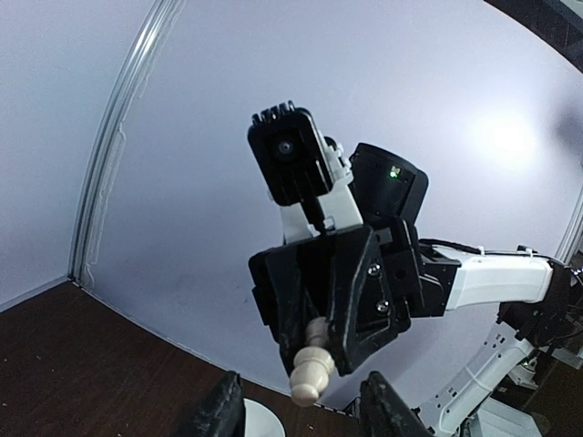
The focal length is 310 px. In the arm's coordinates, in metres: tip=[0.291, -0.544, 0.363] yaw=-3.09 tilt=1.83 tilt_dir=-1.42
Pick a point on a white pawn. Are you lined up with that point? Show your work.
White pawn: pixel (312, 361)
Where the gripper would land, going straight down: (303, 386)
Gap right in the image ~ 0.000 m
Gap up in the image ~ 0.004 m
Image right, in the arm's axes = (cos(yaw), sin(yaw)) = (cos(-3.09), sin(-3.09)) = (-0.999, -0.052)
Image up, in the arm's axes = (-sin(yaw), cos(yaw)) = (0.052, -0.999)
Move = gap right * image right + gap up * image up = 0.000 * (-0.999, -0.052) + 0.004 * (0.052, -0.999) = (0.000, -0.004) m
Target = tip + move = (0.291, -0.544) + (0.000, -0.004) = (0.291, -0.548) m
Distance to move = sqrt(0.000**2 + (-0.004)**2) = 0.004 m
Lined up (within 0.02 m)? 0.004 < 0.02, so yes
